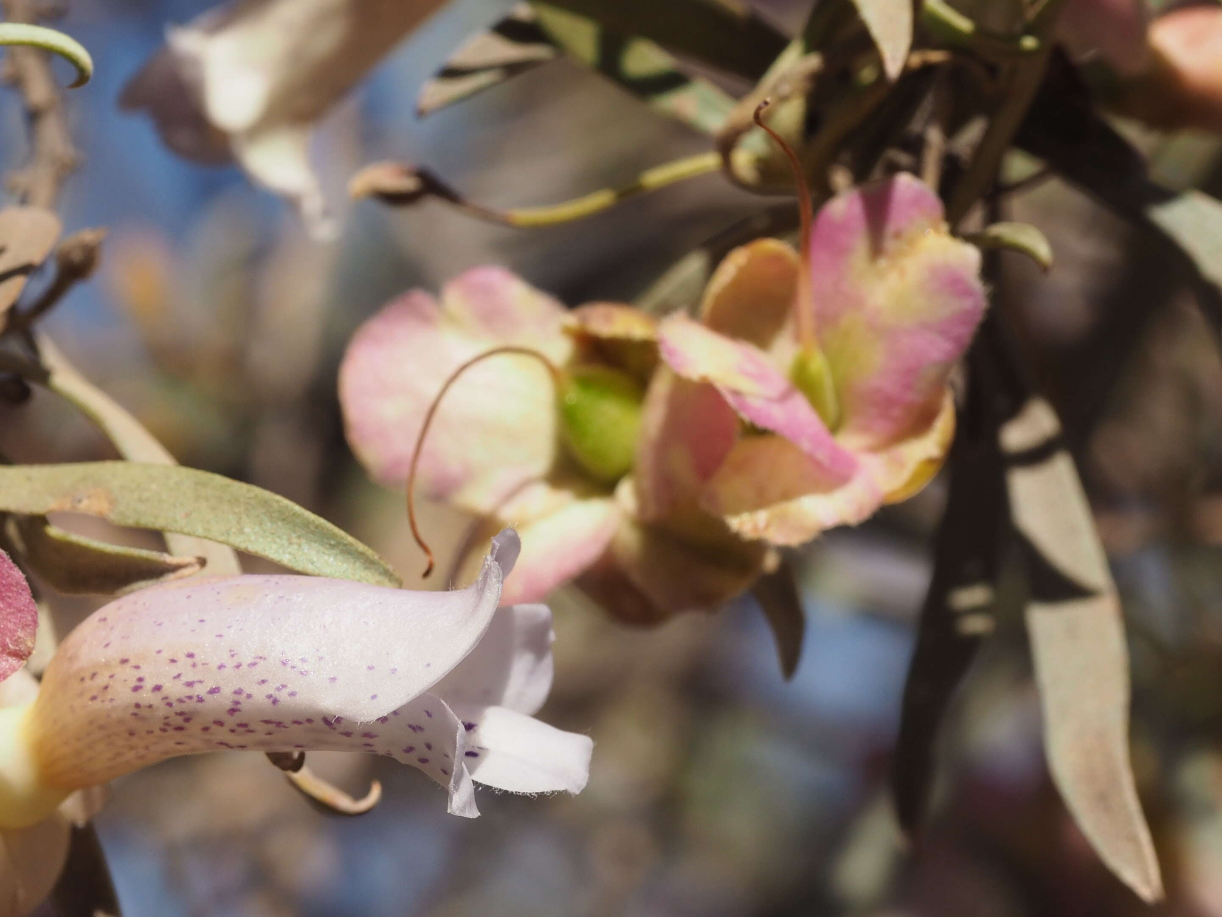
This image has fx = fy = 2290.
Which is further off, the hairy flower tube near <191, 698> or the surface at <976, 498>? The surface at <976, 498>.
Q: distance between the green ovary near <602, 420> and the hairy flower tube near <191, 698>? 2.6 cm.
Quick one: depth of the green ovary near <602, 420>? 10.3 cm.
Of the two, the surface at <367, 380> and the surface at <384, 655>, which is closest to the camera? The surface at <384, 655>.
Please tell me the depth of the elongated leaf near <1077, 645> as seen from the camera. 10.4 cm.
